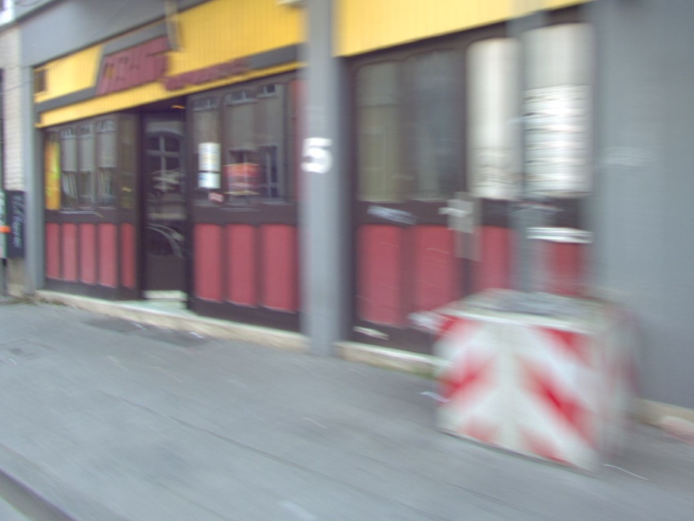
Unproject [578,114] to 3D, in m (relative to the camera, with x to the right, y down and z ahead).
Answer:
(1.53, -0.94, 3.98)

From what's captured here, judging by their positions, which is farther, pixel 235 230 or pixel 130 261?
pixel 130 261

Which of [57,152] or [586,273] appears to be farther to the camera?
[57,152]

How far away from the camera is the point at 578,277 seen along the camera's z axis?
4034mm

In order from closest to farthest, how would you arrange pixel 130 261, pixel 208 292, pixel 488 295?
pixel 488 295 < pixel 208 292 < pixel 130 261

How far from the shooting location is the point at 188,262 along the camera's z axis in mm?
7846

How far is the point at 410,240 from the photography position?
4.93m

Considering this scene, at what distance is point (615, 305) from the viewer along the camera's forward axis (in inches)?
146

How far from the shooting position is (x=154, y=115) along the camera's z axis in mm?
7733

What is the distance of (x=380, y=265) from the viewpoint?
5158 millimetres

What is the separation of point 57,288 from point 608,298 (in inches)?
307

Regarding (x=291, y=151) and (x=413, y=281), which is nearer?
(x=413, y=281)

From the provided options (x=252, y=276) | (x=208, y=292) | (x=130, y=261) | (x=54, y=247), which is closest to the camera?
(x=252, y=276)

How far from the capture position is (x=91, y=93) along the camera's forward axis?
7588 mm

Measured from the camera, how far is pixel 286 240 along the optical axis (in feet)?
19.0

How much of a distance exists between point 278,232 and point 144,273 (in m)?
2.88

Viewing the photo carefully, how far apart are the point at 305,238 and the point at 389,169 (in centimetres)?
114

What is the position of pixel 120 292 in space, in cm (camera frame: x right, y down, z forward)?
(-304, 42, 782)

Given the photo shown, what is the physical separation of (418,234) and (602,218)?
1.48 metres

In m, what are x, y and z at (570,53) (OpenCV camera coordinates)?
(1.43, -1.30, 3.85)

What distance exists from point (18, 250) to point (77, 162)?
165 cm

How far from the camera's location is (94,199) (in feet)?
26.0

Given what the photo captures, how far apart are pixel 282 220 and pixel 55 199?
16.4 ft
